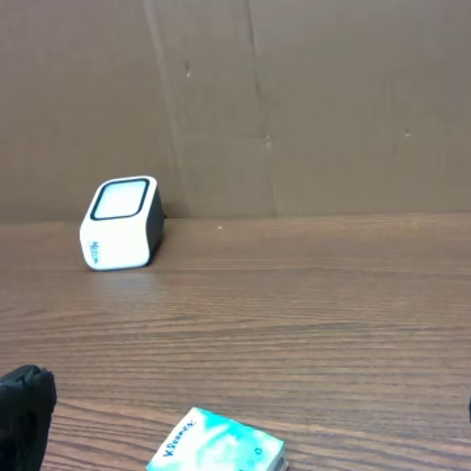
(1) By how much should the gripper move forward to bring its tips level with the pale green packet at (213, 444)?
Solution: Approximately 11.4 centimeters
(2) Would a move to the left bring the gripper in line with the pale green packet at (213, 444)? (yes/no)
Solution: Yes
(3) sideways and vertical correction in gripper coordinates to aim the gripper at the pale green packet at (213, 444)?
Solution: 3.6 centimeters left, 15.9 centimeters down
